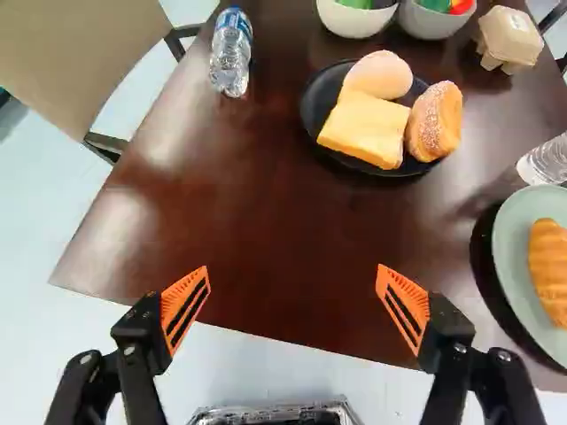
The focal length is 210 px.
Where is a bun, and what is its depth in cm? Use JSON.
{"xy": [434, 124], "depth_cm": 28.2}
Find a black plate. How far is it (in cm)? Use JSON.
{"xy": [320, 96], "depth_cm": 35.9}
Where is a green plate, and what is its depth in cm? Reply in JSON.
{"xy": [510, 248], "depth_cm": 26.8}
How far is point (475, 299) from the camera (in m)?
0.26
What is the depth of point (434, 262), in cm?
27.0
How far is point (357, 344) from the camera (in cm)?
23.3
